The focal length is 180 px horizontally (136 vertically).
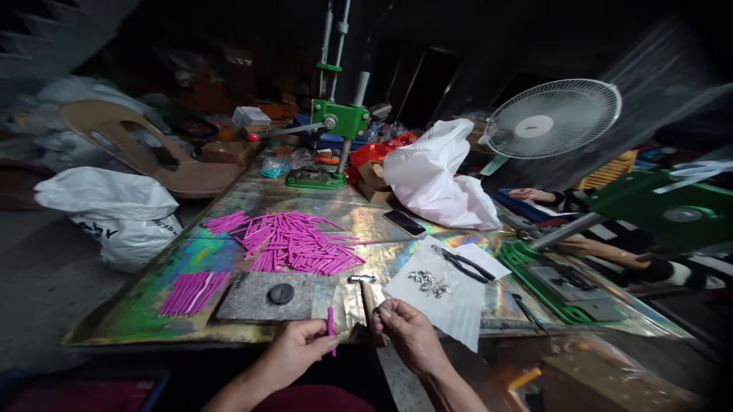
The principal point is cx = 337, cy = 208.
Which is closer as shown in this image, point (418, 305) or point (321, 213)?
point (418, 305)

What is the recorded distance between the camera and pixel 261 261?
438mm

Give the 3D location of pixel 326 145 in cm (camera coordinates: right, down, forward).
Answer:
(-6.3, -48.1, 102.5)

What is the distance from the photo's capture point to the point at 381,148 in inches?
29.49

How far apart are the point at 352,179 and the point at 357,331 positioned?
2.312 feet

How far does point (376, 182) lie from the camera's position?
2.329 ft

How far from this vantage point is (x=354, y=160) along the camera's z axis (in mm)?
763

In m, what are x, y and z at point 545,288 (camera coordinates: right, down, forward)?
(0.524, 0.268, 0.448)

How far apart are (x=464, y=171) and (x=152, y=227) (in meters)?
2.774

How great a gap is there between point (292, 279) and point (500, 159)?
155.7cm

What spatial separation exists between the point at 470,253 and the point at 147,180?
49.43 inches

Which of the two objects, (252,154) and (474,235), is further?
(252,154)

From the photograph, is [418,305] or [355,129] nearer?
[418,305]

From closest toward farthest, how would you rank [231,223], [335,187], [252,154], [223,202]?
[231,223]
[223,202]
[335,187]
[252,154]

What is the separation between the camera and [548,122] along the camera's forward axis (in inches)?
32.24

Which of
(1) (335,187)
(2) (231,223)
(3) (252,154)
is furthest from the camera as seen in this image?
(3) (252,154)

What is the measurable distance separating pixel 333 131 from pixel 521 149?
113.3cm

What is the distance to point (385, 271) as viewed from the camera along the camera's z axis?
1.487ft

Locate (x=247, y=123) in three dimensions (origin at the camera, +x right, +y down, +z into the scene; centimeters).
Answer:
(-64.9, -80.9, 127.8)

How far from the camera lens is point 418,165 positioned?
0.537m

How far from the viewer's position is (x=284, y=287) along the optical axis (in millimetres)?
317

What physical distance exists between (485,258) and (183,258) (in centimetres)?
82.3

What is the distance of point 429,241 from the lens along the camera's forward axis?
1.845 ft
